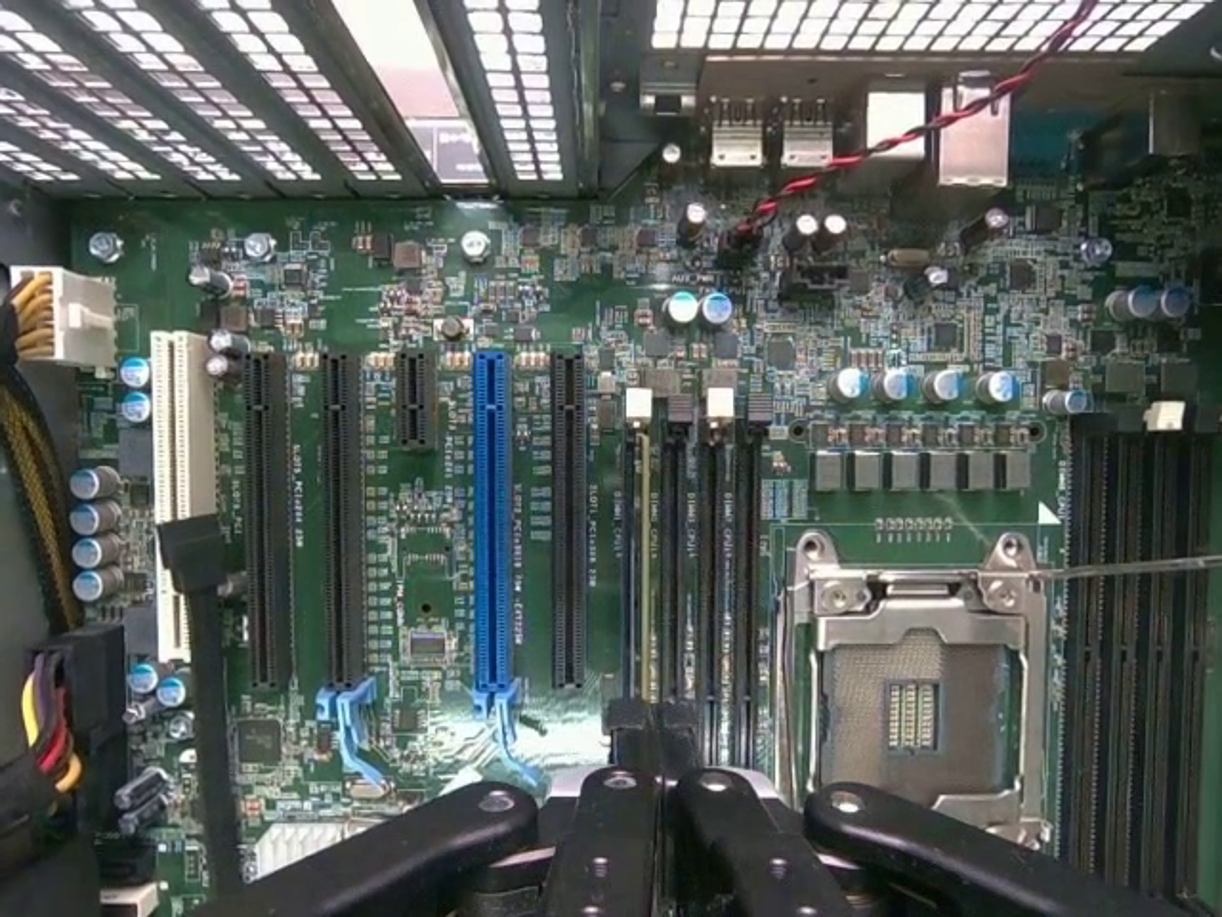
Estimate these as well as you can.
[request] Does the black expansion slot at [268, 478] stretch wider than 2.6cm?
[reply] No
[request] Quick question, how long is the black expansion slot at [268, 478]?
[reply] 9cm
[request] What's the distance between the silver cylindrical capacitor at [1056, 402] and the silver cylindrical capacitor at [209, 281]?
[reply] 23cm
